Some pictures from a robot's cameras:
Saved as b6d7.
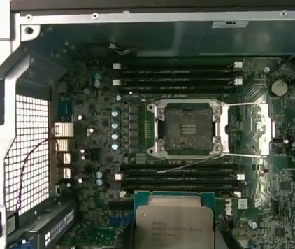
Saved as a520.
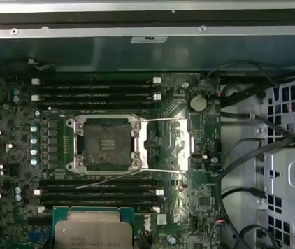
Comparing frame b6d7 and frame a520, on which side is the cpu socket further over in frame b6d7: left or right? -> right
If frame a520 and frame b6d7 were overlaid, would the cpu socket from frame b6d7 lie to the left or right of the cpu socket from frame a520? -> right
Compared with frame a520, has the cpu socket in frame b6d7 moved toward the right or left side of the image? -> right
